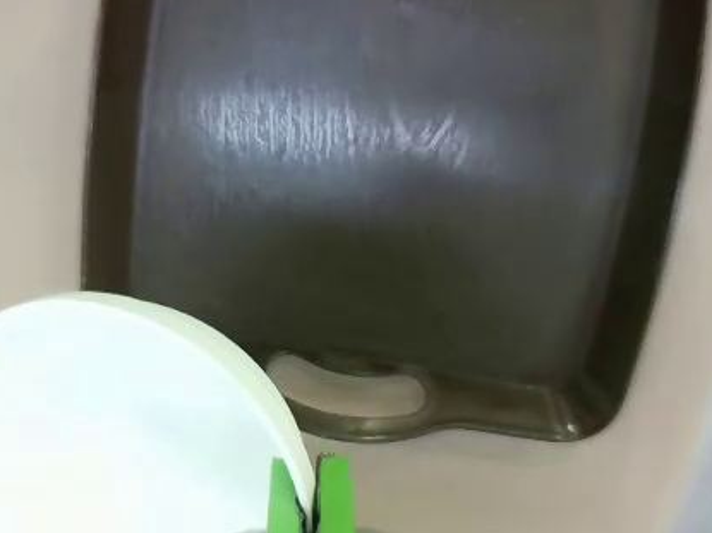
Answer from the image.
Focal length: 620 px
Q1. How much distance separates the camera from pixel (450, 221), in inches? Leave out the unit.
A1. 11.8

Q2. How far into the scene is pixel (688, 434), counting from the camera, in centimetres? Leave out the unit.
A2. 32.6

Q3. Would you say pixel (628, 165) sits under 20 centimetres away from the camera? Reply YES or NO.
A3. NO.

